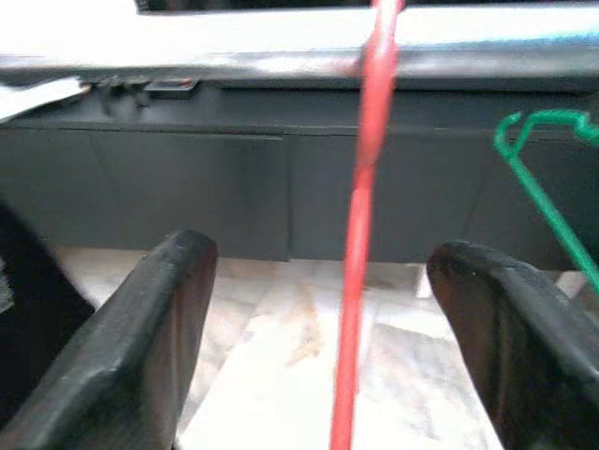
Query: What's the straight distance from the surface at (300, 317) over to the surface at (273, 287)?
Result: about 128 millimetres
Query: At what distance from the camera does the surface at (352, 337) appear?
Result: about 102 millimetres
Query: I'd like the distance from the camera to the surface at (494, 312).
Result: about 72 millimetres
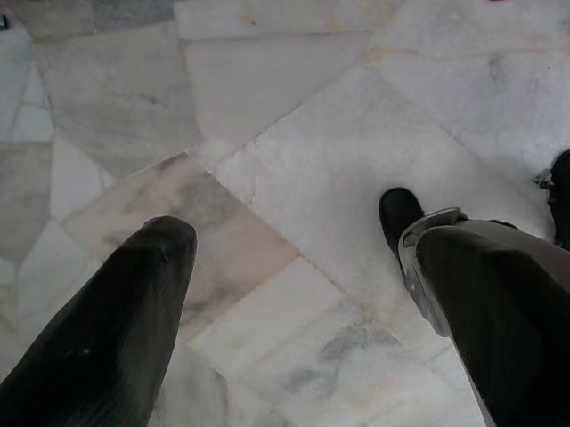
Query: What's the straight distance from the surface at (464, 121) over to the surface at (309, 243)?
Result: about 329 millimetres
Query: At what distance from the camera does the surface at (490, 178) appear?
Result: about 589 millimetres
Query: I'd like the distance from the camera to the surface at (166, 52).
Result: about 657 millimetres
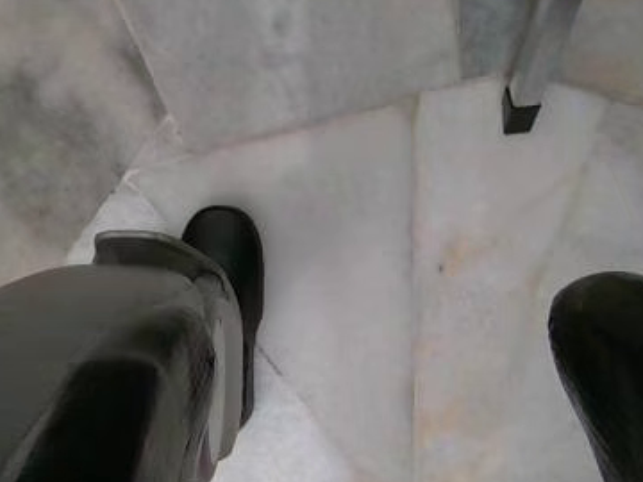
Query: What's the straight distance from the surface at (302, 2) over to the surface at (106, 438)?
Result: about 564 millimetres
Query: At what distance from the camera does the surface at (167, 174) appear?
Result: about 597 millimetres
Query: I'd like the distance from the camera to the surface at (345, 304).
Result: about 614 millimetres
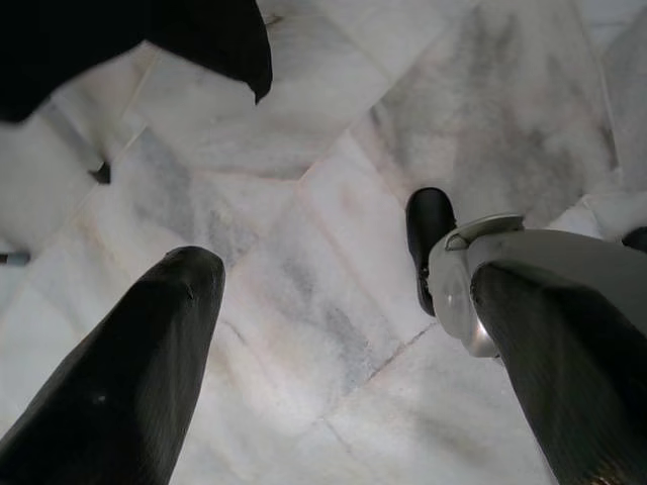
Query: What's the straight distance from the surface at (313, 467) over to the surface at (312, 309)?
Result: about 277 millimetres
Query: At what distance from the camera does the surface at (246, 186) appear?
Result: about 647 millimetres
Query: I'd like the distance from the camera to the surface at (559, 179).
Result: about 588 millimetres
